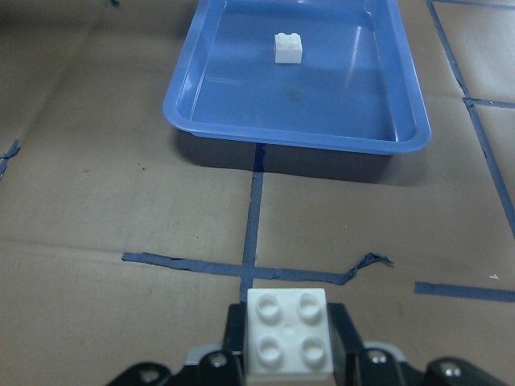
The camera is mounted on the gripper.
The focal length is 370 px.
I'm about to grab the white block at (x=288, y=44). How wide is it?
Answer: 33 mm.
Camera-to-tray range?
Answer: 433 mm.
